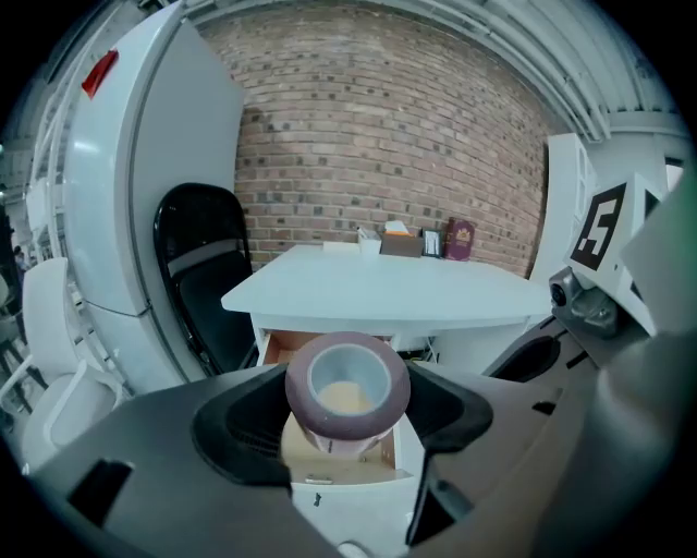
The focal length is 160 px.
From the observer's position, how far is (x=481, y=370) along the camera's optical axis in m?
0.55

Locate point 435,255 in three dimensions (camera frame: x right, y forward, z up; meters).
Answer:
(0.451, 0.802, 0.121)

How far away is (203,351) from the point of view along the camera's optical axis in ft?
1.15

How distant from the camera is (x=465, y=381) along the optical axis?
6.3cm

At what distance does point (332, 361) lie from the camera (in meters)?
0.10

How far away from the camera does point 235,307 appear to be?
23.3 cm

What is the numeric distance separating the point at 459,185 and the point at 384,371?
103.4 centimetres

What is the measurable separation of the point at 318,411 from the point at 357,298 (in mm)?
236

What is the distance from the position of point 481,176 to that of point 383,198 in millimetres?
649

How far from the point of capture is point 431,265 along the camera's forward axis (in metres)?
0.63

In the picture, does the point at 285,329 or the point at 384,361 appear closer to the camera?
the point at 384,361

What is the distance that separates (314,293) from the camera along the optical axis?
307 millimetres

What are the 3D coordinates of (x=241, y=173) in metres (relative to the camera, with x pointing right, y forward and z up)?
(-0.515, 0.628, 0.502)

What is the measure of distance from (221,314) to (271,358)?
0.26 metres

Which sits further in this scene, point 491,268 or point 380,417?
point 491,268

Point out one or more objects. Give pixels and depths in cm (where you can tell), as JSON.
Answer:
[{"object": "brown tape roll", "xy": [346, 379]}, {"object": "black chair", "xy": [203, 268], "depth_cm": 40.8}]

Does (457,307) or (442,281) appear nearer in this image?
(457,307)

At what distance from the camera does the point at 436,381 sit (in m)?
0.07
